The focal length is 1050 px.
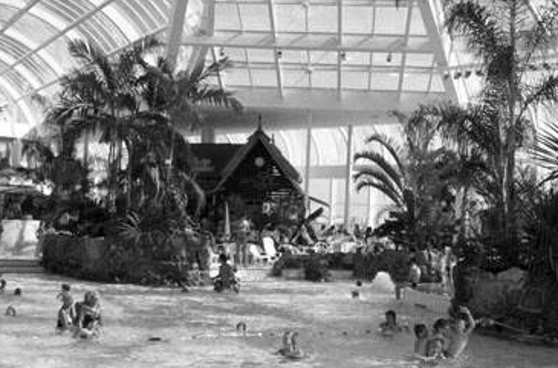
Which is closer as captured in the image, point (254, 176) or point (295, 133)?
point (254, 176)

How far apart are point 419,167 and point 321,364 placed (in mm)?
12243

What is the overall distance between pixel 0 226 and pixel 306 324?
53.4 feet

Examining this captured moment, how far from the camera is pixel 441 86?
35.8m

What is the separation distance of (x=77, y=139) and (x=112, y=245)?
2.40 metres

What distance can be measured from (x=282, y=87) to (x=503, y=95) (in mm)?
21619

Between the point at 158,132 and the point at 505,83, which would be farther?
the point at 158,132

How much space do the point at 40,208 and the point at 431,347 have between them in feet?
78.6

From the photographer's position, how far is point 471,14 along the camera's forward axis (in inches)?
620

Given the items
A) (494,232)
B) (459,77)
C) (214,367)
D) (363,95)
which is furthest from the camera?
(363,95)

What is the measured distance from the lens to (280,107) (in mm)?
37252

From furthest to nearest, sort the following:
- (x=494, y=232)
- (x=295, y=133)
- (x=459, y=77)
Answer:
(x=295, y=133)
(x=459, y=77)
(x=494, y=232)

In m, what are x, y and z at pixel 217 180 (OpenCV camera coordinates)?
(-2.08, -0.10, 35.61)

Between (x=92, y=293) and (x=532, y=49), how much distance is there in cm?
749

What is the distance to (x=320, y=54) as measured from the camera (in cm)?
3565

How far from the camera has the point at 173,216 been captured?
70.9 ft

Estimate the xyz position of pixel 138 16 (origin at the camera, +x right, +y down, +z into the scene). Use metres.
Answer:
(-4.93, -5.86, 36.99)

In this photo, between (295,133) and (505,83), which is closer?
(505,83)

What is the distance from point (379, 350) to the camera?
12726 mm

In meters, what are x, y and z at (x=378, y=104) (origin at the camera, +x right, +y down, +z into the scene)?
(3.44, -2.74, 36.66)

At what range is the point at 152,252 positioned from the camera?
21204 millimetres

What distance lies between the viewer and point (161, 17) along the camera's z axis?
1426 inches

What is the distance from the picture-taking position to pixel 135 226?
21.4 metres
